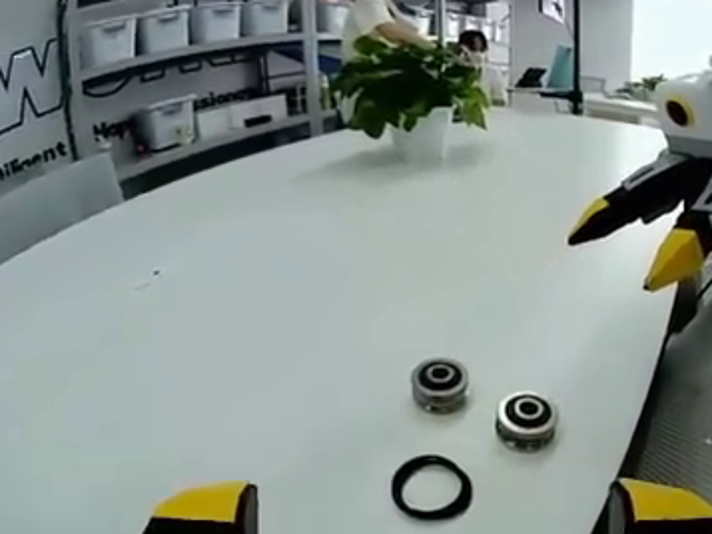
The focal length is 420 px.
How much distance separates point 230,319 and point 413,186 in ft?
1.514

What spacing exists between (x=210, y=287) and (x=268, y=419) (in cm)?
25.4

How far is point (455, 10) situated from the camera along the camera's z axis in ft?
11.718

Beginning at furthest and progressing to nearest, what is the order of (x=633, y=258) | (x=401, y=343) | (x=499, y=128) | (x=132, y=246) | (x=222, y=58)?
1. (x=222, y=58)
2. (x=499, y=128)
3. (x=132, y=246)
4. (x=633, y=258)
5. (x=401, y=343)

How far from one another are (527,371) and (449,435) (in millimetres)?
89

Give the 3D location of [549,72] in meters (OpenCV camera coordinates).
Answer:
(0.924, -1.016, 1.824)

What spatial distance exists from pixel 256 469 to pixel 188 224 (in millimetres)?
602

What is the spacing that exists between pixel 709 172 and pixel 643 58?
5168 mm

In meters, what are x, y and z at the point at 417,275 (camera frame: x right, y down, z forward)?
(0.068, 0.010, 0.464)

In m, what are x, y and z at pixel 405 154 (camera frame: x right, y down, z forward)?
(0.109, -0.263, 0.957)

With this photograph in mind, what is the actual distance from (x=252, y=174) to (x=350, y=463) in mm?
911

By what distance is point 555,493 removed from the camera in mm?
206

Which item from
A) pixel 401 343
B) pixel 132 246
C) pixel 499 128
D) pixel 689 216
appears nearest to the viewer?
pixel 689 216

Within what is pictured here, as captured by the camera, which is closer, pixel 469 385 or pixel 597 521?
pixel 597 521

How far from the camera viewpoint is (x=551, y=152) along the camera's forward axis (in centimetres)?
95.0

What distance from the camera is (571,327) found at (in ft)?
1.125

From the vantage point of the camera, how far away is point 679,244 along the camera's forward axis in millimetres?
207

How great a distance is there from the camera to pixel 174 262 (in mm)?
612

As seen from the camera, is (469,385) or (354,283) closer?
(469,385)

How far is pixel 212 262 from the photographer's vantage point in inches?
23.10

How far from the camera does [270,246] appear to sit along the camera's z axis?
60.2cm

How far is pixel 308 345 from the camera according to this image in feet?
1.242

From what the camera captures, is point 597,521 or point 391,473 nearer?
point 597,521
